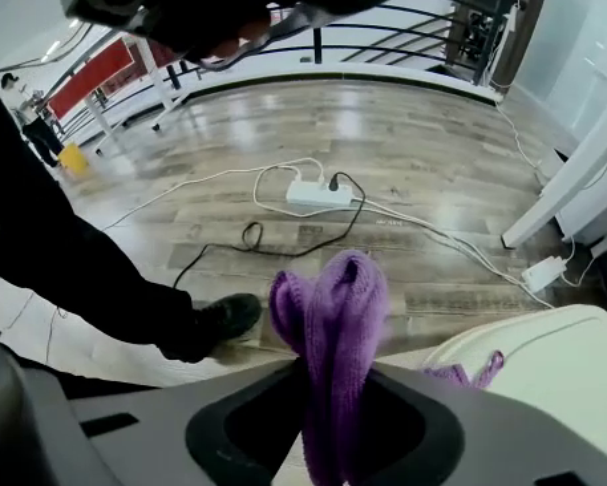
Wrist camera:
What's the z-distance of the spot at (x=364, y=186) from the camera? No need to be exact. 0.73 m
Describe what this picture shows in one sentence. A gripper holds a purple cloth above a wood-look floor with cables and a power strip on it, while a person's leg in black trousers is visible on the left.
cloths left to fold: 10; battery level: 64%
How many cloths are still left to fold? 10 cloths
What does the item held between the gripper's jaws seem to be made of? It seems to be made of soft, textured fabric.
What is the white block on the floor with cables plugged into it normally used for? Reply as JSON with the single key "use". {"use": "supplying electrical power to several plugged-in devices"}
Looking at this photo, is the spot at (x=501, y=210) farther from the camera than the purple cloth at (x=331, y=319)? yes
